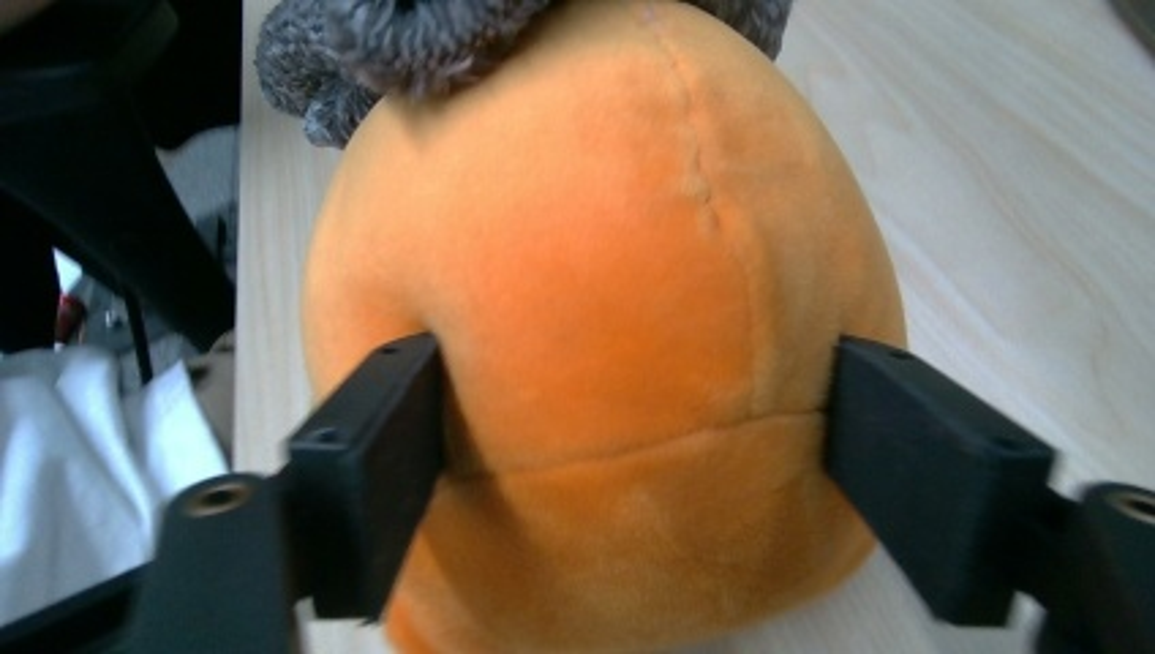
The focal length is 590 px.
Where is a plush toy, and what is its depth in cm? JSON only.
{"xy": [595, 213], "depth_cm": 7.8}
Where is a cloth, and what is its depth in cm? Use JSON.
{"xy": [102, 450], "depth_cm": 27.8}
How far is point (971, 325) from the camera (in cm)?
16.6
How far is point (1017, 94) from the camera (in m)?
0.208
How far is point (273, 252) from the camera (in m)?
0.250
